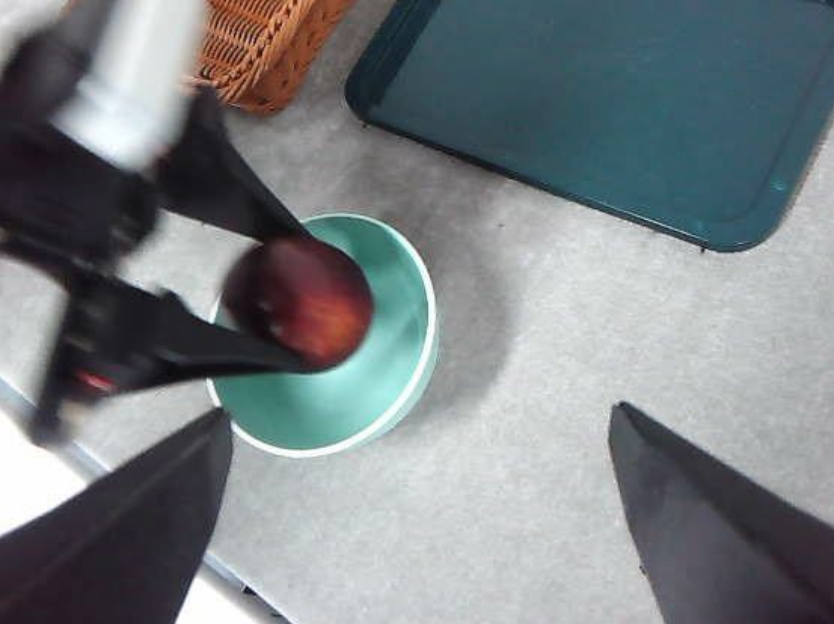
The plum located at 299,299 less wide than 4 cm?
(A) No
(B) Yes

(A) No

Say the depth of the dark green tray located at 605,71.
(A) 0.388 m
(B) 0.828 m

(A) 0.388 m

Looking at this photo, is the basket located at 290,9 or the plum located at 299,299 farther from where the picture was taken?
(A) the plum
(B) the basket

(B) the basket

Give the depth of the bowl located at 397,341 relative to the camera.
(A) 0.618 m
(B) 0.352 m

(B) 0.352 m

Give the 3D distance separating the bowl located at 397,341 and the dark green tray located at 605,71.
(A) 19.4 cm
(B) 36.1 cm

(A) 19.4 cm

